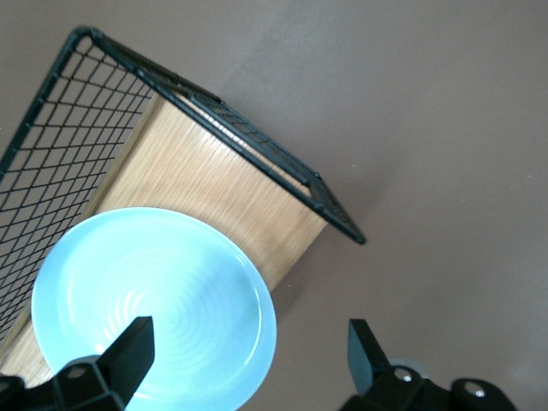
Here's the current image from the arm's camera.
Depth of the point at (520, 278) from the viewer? 41.4 cm
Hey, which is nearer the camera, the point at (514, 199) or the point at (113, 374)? the point at (113, 374)
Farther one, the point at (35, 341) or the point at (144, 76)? the point at (35, 341)
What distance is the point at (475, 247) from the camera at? 40.8 cm
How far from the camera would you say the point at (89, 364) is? 11.0 cm
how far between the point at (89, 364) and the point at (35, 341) 23.0 cm
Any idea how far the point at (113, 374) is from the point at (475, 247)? 42.3 cm
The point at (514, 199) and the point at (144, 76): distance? 42.7 cm
